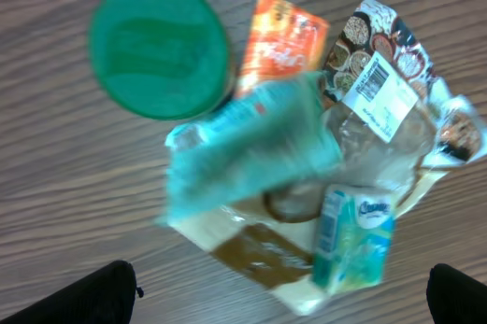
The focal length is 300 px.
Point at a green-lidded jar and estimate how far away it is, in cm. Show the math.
Pixel: (158, 38)
Opposite edges: (92, 59), (231, 59)
Span in the image = 231 − 92 = 139 px
True span ≈ 6.5 cm
Depth = focal length × true span / span in the image = 300 × 6.5 / 139 = 14.0 cm
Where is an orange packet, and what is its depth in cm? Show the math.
Pixel: (289, 32)
Opposite edges: (247, 45), (319, 62)
Span in the image = √((319 − 247)² + (62 − 45)²) = 74 px
True span ≈ 4.8 cm
Depth = focal length × true span / span in the image = 300 × 4.8 / 74 = 19.5 cm
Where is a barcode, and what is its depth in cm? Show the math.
Pixel: (372, 85)
Opposite edges: (363, 95), (382, 67)
Span in the image = √((382 − 363)² + (95 − 67)²) = 34 px
True span ≈ 2.2 cm
Depth = focal length × true span / span in the image = 300 × 2.2 / 34 = 19.4 cm
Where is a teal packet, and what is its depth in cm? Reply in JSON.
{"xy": [357, 225], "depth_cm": 19.6}
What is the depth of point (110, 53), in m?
0.141
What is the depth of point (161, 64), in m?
0.144
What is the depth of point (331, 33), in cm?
22.6
